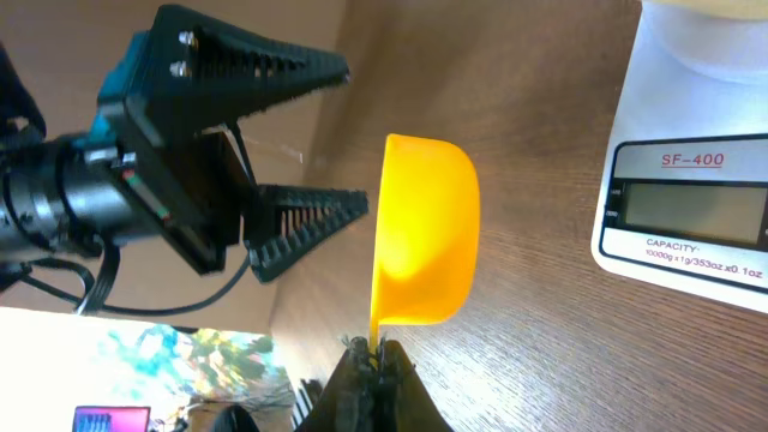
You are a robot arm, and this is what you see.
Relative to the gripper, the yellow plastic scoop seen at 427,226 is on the right.
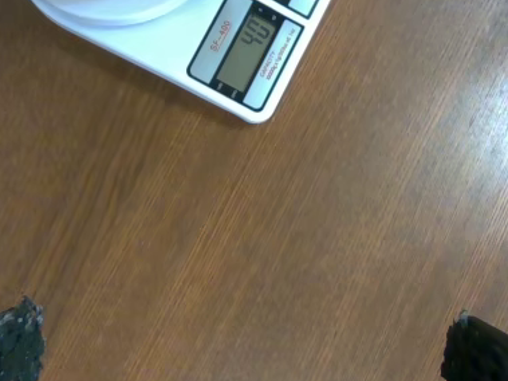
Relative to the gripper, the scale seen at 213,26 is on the left.
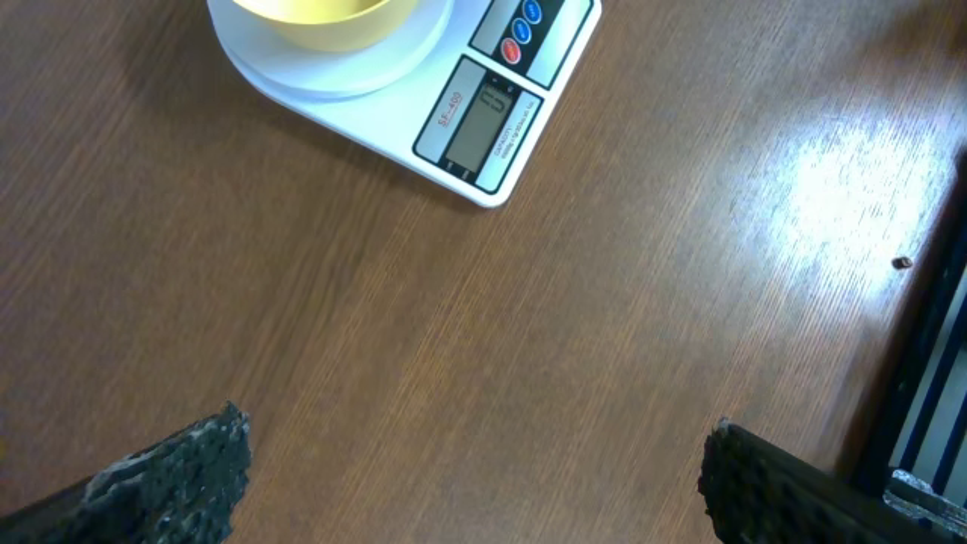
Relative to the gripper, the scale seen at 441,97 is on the left.
